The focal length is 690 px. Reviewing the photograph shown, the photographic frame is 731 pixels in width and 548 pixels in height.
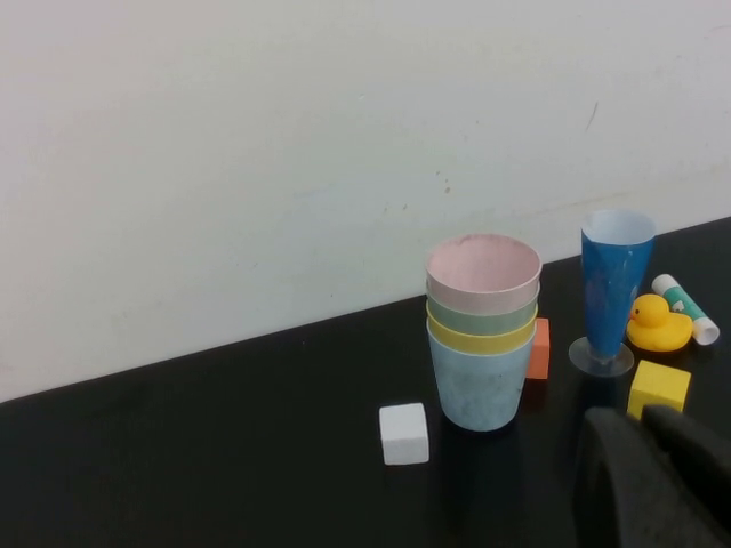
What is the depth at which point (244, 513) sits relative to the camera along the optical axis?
1.645 ft

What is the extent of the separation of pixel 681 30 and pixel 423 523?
0.502m

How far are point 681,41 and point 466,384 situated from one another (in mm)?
401

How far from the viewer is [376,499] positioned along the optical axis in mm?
502

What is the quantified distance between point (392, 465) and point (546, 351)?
0.160 metres

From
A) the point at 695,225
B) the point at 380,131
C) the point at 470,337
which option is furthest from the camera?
the point at 695,225

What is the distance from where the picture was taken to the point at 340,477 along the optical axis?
1.711ft

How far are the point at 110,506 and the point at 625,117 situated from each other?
573 millimetres

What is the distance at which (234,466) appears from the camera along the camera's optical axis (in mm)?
540

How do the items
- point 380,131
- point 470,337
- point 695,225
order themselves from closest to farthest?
point 470,337 < point 380,131 < point 695,225

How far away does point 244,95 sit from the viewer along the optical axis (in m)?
0.552

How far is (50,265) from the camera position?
580 millimetres

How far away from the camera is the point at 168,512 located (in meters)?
0.508

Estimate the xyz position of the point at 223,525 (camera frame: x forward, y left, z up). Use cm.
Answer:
(49.3, 10.2, -17.3)

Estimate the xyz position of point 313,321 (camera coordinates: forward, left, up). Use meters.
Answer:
(0.697, 0.055, -0.041)

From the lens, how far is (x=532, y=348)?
56.9cm

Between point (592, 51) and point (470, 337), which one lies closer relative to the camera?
point (470, 337)

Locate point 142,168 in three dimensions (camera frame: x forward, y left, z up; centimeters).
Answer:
(55.9, 18.1, 9.0)

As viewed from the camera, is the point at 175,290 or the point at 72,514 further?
the point at 175,290

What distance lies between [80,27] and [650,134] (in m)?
0.531

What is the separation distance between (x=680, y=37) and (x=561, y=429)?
0.386 metres

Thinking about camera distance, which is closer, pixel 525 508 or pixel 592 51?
pixel 525 508

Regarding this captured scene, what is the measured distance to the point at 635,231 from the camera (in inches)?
21.39
